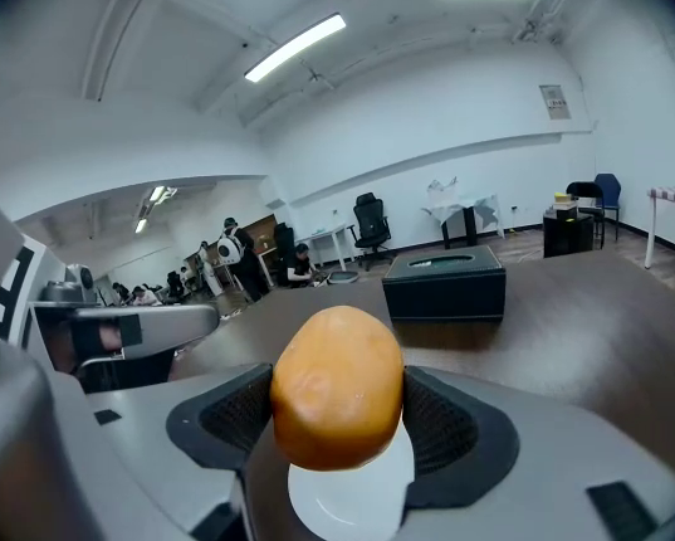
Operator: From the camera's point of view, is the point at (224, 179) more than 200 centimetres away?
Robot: Yes.
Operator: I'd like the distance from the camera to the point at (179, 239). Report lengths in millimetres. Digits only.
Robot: 6190
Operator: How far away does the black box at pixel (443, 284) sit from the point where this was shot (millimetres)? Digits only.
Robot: 291
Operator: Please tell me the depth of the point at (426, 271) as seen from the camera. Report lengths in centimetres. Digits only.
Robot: 31.9
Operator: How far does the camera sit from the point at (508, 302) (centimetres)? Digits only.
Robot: 28.9
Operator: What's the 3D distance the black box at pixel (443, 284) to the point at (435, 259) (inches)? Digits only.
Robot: 3.0
